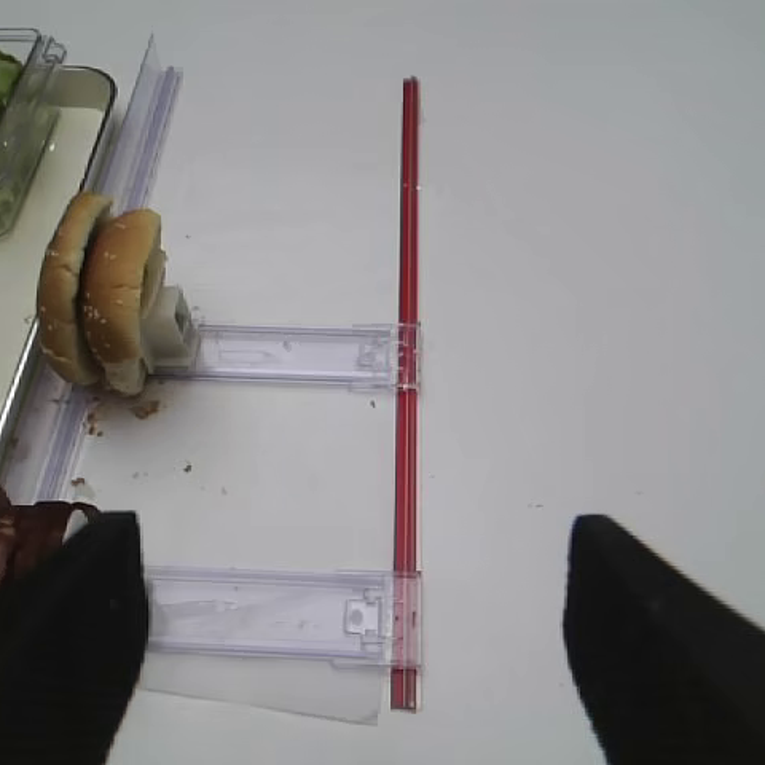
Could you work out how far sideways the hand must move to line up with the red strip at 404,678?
20 millimeters right
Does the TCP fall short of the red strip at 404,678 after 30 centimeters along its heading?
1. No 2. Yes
1
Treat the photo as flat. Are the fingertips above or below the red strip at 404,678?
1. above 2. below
1
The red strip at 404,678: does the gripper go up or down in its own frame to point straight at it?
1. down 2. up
1
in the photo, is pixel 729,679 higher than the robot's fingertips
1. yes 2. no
2
